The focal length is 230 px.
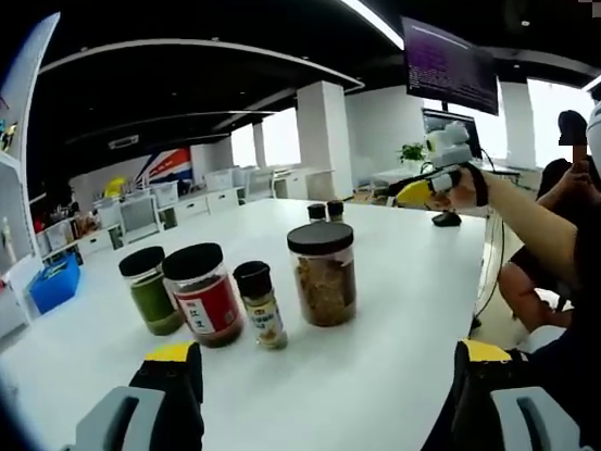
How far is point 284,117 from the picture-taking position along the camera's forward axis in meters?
5.303

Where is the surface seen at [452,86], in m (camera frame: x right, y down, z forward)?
(0.605, -0.595, 0.668)

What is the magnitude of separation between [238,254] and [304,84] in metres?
4.743

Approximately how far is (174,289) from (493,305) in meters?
1.938

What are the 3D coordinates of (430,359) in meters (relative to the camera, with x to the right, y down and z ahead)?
(0.141, 0.149, 0.194)

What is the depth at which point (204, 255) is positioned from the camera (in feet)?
0.901

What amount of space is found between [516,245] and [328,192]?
3.322 meters

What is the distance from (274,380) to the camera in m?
0.209

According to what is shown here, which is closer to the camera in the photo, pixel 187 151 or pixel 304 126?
pixel 304 126

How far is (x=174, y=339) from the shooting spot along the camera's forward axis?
0.927ft

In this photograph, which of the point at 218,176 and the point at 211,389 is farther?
the point at 218,176

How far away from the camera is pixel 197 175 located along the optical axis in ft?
20.770

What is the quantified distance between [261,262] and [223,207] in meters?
2.498

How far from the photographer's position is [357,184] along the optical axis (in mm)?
4803

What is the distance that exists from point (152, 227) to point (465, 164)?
249.6cm

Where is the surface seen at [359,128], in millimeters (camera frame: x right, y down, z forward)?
(1328, -2298, 4964)

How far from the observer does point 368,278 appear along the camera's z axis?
388mm

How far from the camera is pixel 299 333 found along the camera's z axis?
0.284m

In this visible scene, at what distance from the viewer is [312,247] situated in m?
0.256

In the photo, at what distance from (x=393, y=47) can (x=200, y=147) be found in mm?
5716

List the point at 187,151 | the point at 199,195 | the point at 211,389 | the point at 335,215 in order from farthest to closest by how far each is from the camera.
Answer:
the point at 187,151, the point at 199,195, the point at 335,215, the point at 211,389

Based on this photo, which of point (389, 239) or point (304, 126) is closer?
point (389, 239)

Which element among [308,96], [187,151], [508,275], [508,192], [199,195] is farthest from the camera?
[187,151]
